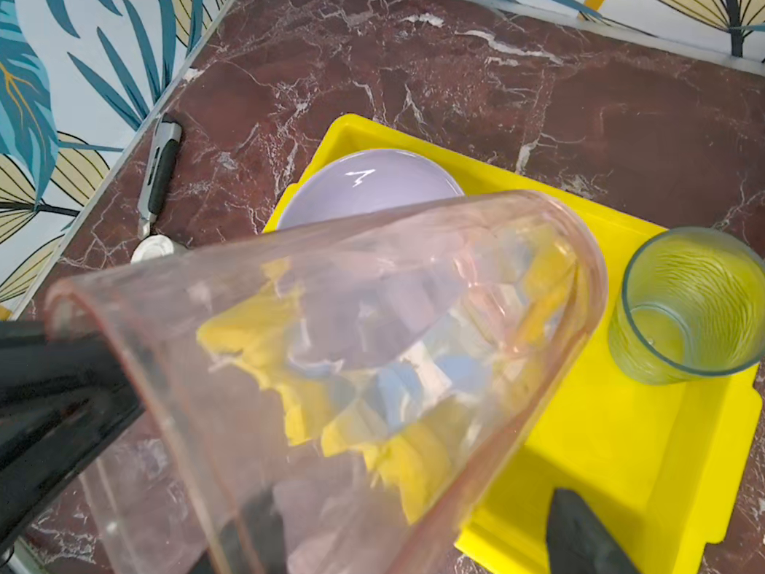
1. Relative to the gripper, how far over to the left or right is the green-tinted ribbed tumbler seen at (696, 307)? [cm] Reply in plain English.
I need to move sideways to line up with the green-tinted ribbed tumbler seen at (696, 307), and the move is 22.4 cm to the right.
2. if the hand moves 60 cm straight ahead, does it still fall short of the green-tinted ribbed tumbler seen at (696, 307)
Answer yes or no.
no
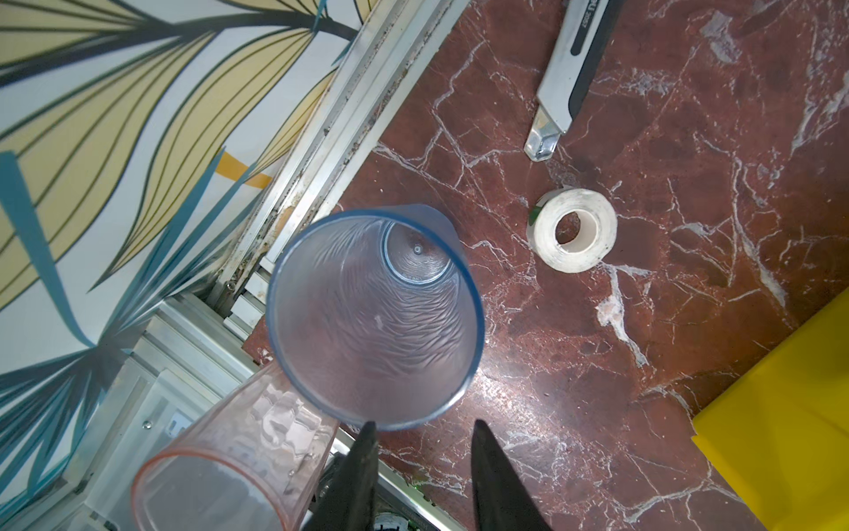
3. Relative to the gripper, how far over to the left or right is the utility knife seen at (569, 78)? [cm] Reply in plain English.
I need to move sideways to line up with the utility knife seen at (569, 78), and the move is 9.6 cm to the right.
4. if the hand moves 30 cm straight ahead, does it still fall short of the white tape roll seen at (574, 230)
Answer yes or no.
no
